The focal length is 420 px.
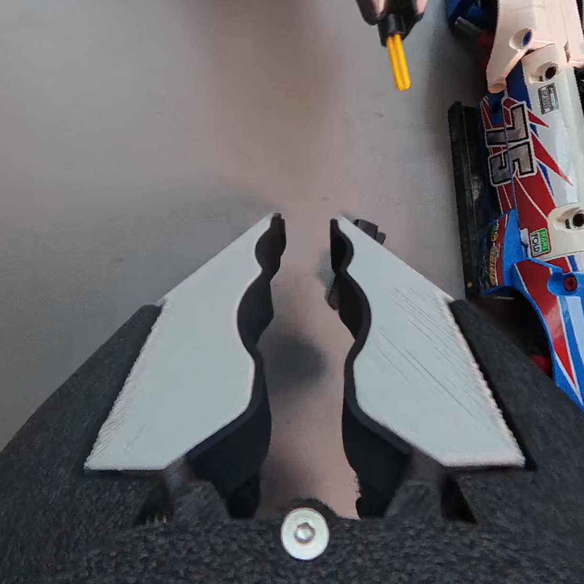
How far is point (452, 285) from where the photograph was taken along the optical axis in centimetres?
17.7

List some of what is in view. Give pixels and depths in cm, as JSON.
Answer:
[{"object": "yellow axle", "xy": [397, 64], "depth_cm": 12.2}, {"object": "grey table", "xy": [25, 140], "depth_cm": 16.1}]

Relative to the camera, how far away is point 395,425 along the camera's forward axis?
0.230 ft

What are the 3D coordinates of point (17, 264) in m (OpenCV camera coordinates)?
(-0.095, -0.011, 0.151)

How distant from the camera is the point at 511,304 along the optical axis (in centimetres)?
17.9

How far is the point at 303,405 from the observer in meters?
0.156

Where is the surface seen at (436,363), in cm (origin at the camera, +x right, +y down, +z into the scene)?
(2.8, 1.3, 8.0)

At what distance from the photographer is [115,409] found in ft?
0.243

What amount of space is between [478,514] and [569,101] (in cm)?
16.1

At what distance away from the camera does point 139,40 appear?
0.179m

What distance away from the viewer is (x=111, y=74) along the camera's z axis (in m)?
0.173

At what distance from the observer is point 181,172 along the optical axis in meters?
0.169
